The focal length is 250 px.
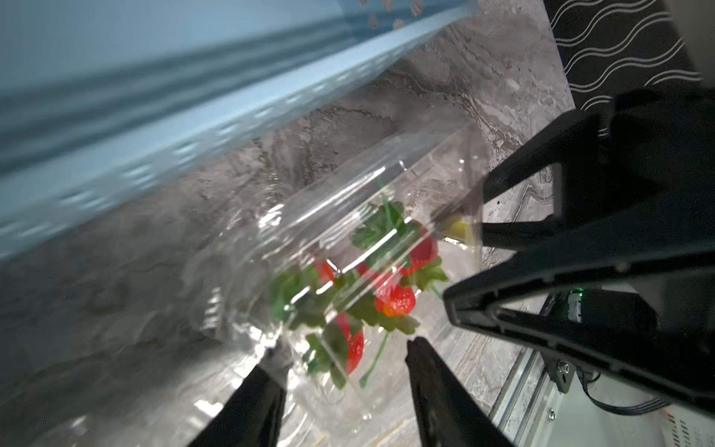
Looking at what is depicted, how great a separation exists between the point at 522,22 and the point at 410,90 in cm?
29.6

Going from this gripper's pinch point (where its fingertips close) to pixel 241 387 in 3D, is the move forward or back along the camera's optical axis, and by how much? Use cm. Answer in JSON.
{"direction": "back", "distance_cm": 2.5}

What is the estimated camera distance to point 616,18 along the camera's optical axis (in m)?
0.408

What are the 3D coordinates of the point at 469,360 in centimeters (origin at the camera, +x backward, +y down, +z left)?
(-22.6, 12.4, -10.5)

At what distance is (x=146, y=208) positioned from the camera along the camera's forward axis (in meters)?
0.117

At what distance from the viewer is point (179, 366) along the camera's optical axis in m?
0.118

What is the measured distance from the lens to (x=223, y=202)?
134 millimetres

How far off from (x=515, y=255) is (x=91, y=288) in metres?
0.169

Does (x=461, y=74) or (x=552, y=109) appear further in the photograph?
(x=552, y=109)

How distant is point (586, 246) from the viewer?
0.074 meters

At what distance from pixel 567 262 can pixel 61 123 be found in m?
0.195

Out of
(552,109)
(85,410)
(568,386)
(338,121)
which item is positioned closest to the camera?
(85,410)

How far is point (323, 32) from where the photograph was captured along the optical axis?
17.7 centimetres

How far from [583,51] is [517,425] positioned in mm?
573

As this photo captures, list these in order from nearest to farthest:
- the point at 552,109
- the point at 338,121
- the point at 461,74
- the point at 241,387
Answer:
the point at 241,387
the point at 338,121
the point at 461,74
the point at 552,109

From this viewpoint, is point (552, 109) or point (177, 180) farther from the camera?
point (552, 109)

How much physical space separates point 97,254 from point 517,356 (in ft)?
1.150

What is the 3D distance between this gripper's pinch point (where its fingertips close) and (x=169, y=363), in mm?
89

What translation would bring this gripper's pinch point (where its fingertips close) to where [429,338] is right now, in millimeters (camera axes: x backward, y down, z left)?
(-104, 42, -60)

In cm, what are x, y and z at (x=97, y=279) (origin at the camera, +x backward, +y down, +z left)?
(-10.6, 2.6, 10.9)

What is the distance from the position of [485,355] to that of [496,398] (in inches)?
1.67

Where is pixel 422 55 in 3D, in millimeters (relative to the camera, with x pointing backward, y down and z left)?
(-235, -140, -65)

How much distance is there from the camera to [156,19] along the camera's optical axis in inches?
4.92

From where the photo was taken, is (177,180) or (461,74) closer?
(177,180)

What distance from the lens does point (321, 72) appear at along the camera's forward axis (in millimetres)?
82

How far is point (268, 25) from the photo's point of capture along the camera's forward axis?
0.156 meters

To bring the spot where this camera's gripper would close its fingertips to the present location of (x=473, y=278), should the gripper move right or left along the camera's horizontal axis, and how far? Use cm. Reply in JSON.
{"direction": "right", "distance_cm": 4.6}
